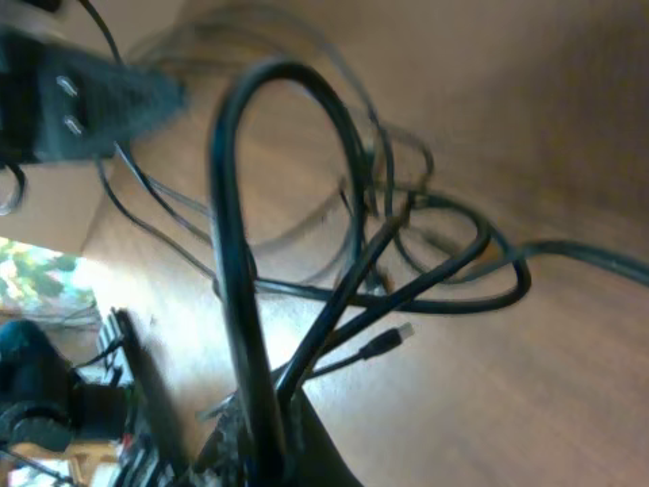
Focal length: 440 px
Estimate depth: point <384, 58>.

Estimated at 38.9 cm.

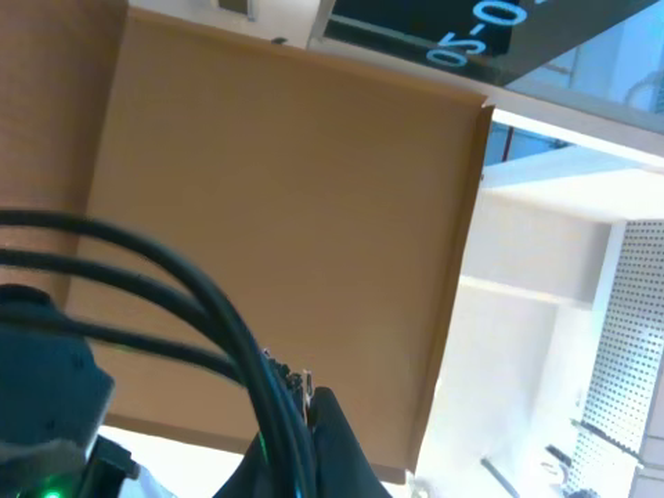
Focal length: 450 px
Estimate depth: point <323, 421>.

Estimated at 7.5 cm.

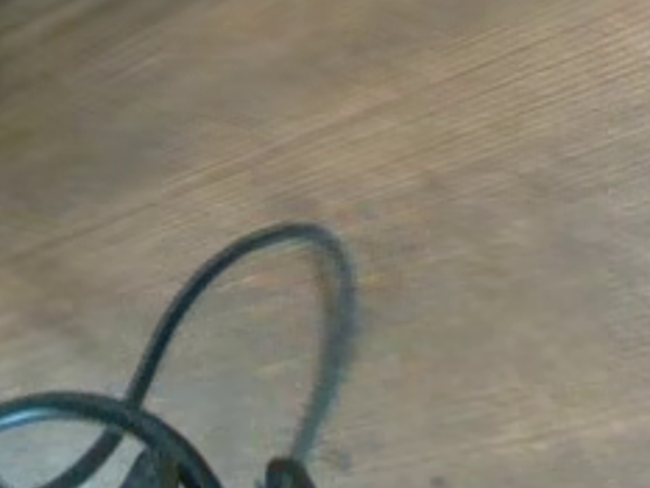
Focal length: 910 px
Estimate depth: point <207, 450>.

Estimated at 30.6 cm.

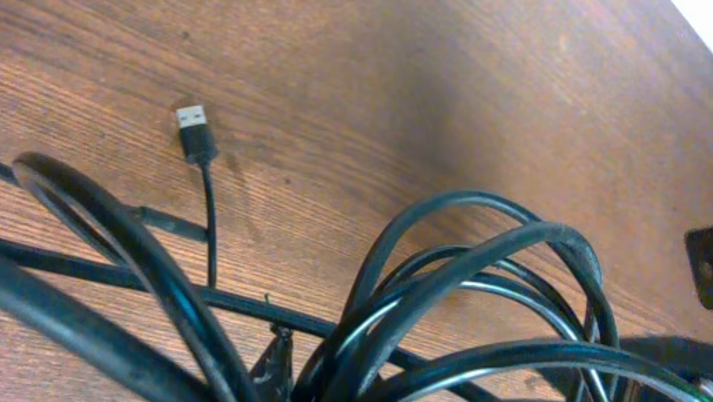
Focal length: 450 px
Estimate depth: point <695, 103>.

Estimated at 61.0 cm.

